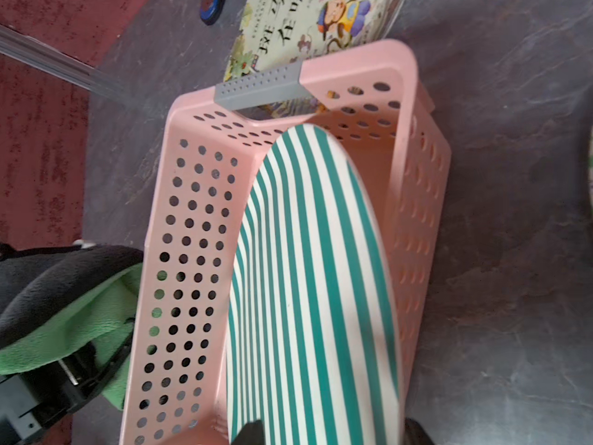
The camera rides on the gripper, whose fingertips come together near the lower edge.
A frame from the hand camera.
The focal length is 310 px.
The fluffy green cloth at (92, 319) sits on which side of the fingers, left or right?
Answer:
left
Along the line the hand is pointing, how far ahead of the fingertips does the fluffy green cloth lie? Spell it out.
Answer:
fourteen centimetres
